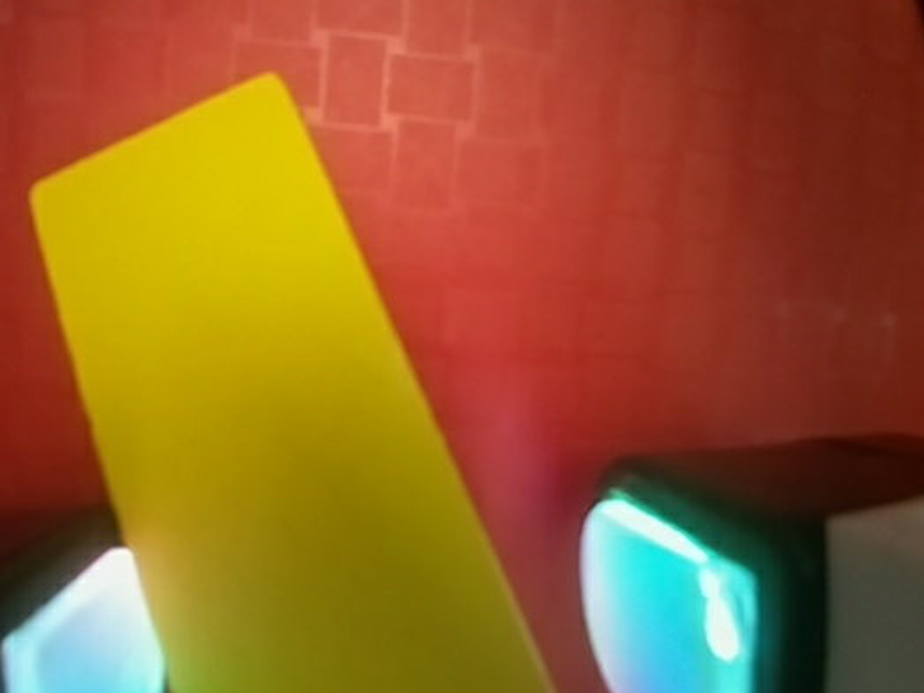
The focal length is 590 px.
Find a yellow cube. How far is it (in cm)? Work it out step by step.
Position in the image: (288, 437)
Edges: (120, 524), (420, 390)
Size in pixels = sqrt((420 - 120)^2 + (524 - 390)^2) = 329 px
Actual size: about 3.9 cm
Depth = focal length * actual size / size in pixels = 590 * 3.9 / 329 = 7.0 cm
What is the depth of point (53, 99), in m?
0.071
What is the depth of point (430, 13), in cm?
7.2
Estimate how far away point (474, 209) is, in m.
0.075
